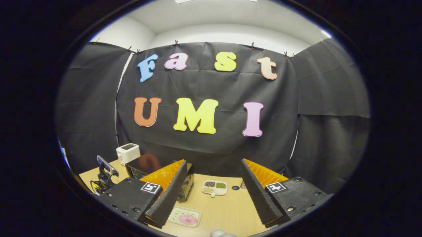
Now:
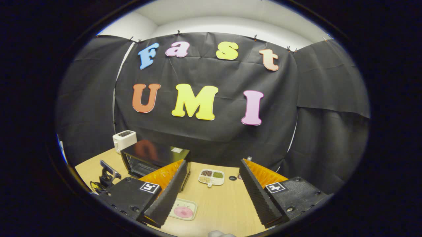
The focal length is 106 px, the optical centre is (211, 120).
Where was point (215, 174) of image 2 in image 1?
[218, 185]
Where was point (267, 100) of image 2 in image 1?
[267, 110]
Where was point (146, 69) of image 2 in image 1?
[146, 82]
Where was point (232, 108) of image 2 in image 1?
[232, 120]
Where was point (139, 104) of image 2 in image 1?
[141, 118]
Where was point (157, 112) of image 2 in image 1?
[159, 126]
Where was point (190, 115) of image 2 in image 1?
[191, 129]
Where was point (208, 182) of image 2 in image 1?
[212, 193]
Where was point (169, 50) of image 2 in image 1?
[168, 63]
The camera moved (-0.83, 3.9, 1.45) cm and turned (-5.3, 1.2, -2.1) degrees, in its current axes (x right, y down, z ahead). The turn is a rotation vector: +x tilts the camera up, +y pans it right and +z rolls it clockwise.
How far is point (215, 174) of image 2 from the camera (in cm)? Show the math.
Same point in image 1: (218, 185)
Lens distortion: too large to triangulate
Depth by eye ≈ 57.0 cm
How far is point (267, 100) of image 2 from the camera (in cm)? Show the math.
Same point in image 1: (267, 110)
Lens distortion: too large to triangulate
Depth by eye ≈ 70.8 cm
